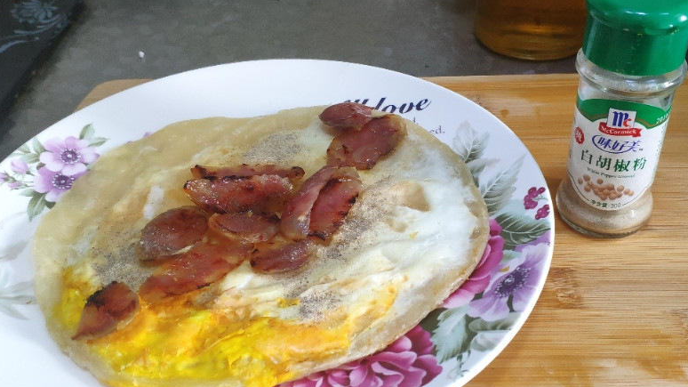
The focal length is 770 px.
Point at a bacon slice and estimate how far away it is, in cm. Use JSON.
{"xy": [194, 268], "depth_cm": 29.3}
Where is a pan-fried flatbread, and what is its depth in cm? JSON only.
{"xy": [248, 303], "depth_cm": 28.7}
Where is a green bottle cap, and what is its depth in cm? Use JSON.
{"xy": [638, 21], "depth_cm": 26.5}
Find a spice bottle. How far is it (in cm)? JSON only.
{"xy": [625, 98], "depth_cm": 29.3}
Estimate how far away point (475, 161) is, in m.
0.345
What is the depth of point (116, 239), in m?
0.315
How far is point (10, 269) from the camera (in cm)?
30.8
